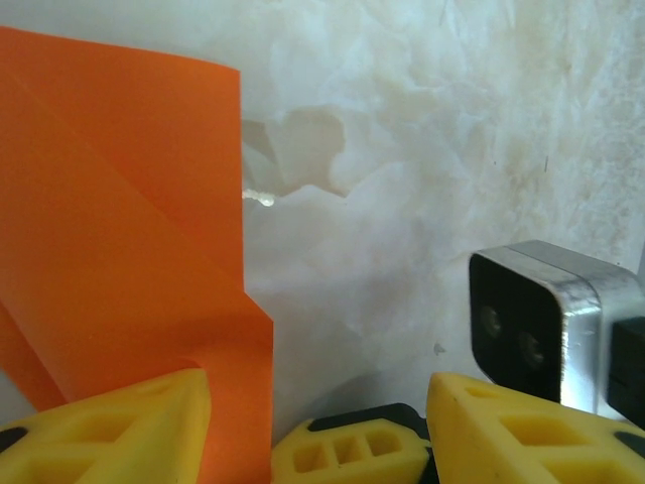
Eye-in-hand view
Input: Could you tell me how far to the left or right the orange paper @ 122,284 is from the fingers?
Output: left: 40 mm
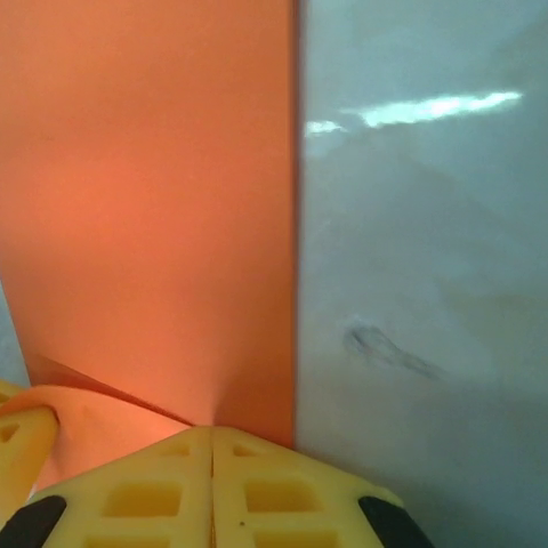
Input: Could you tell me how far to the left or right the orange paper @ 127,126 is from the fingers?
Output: left: 16 mm
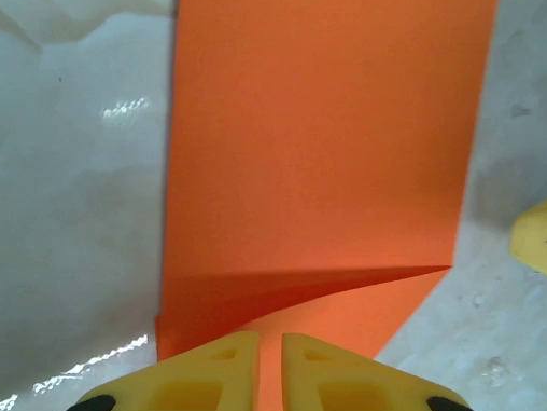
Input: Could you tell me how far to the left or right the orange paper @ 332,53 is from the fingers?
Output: right: 17 mm
